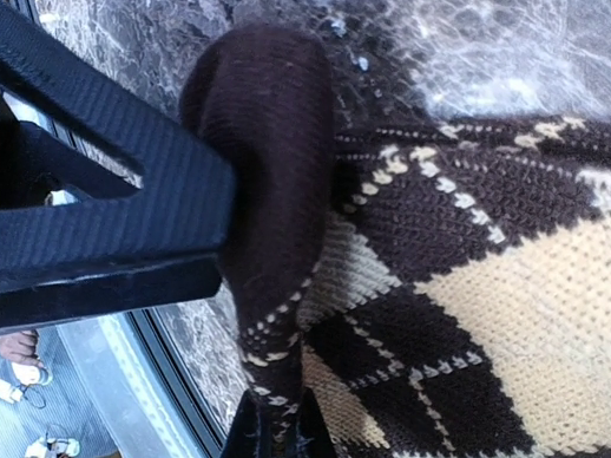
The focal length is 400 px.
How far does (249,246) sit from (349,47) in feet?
0.13

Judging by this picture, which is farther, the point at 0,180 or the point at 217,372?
the point at 217,372

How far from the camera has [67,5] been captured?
155 millimetres

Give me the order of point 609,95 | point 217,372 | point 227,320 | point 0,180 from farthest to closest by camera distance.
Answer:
point 217,372 > point 227,320 > point 0,180 > point 609,95

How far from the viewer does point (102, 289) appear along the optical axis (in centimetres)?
9.1

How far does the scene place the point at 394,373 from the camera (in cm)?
7.4

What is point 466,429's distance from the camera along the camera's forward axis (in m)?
0.07

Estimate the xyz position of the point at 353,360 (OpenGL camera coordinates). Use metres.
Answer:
(0.010, -0.027, -0.080)

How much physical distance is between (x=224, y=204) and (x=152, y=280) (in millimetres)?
46

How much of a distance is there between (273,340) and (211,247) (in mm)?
19

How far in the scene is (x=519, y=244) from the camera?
0.164ft

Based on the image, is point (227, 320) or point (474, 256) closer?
point (474, 256)

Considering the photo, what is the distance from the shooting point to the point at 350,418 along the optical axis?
8.9cm

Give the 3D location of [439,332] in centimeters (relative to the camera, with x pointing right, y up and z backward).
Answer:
(2.3, -1.7, -6.4)

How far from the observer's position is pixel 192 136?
0.197 ft

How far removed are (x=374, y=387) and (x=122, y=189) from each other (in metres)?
0.08

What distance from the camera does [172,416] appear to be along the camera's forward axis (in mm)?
212

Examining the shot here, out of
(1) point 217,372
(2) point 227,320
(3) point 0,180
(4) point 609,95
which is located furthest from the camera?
(1) point 217,372

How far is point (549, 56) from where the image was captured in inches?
1.79

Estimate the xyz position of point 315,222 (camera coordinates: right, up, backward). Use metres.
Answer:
(0.002, 0.001, -0.061)

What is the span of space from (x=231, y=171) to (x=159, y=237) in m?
0.01

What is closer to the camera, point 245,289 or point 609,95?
point 609,95

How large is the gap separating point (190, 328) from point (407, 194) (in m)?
0.12
